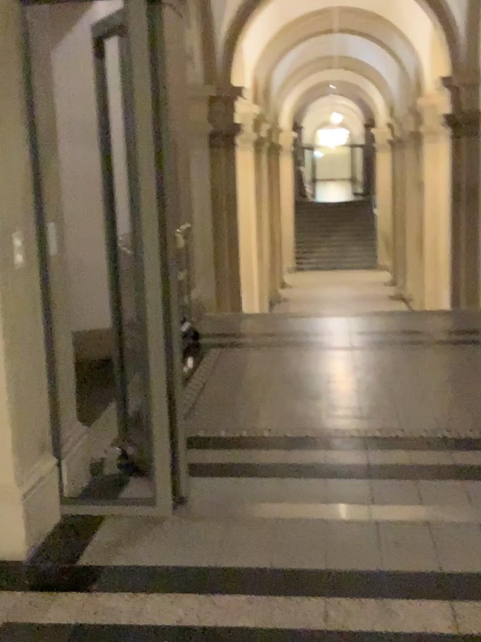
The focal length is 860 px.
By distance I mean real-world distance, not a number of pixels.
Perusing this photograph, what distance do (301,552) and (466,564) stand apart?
1.94ft

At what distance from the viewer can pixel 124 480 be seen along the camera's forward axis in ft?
13.1

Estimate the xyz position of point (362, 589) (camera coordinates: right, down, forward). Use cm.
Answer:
(41, 90, 295)

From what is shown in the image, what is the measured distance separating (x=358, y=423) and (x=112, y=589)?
2044 mm

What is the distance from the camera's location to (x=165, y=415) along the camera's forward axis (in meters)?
3.62

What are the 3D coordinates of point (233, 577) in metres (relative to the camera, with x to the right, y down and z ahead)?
(-0.03, 0.90, 3.07)

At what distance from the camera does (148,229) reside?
137 inches

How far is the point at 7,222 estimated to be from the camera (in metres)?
3.29

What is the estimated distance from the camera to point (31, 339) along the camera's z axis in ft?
11.4

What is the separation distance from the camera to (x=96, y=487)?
3950mm

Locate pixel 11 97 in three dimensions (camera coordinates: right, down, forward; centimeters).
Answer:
(-89, -87, 332)

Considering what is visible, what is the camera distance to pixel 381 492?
3.84 metres

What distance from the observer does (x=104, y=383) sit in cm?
481

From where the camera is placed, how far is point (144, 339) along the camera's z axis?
11.8 feet
